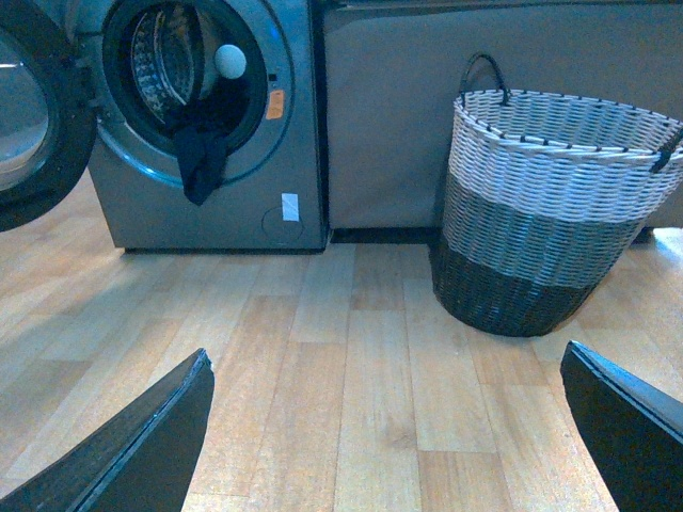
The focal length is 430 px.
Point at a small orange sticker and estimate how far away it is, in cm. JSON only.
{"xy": [275, 104], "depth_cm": 99.3}
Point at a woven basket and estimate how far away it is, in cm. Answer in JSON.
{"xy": [558, 176], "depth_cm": 73.6}
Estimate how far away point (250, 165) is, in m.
1.08
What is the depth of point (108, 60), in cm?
94.0
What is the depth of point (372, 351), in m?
0.89
